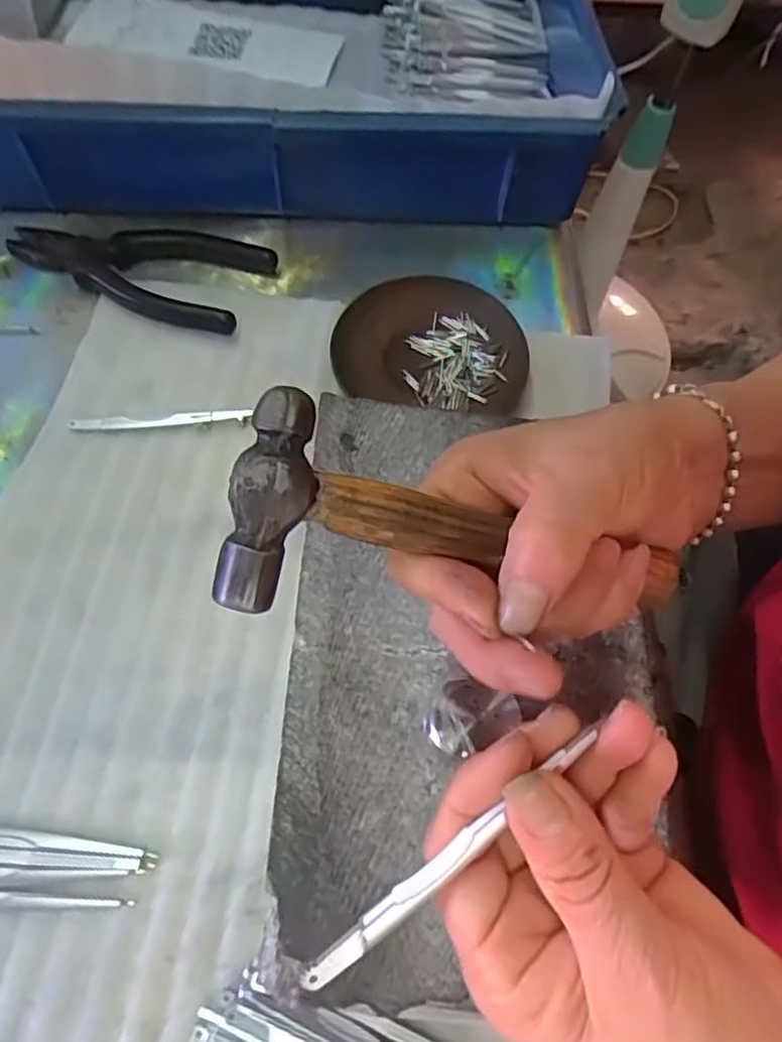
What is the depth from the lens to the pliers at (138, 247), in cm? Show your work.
Edges: (7, 240), (277, 269)
True size parallel to the image plane ≈ 17.5 cm
Apparent size = √((277 - 7)² + (269 - 240)²) = 272 px
Focal length ≈ 650 px
Distance from the camera = focal length · true size / apparent size = 650 · 17.5 / 272 = 41.8 cm
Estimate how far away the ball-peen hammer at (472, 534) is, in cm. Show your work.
Edges: (217, 557), (680, 557)
True size parallel to the image plane ≈ 14.5 cm
Apparent size = 680 - 217 = 463 px
Distance from the camera = focal length · true size / apparent size = 650 · 14.5 / 463 = 20.4 cm
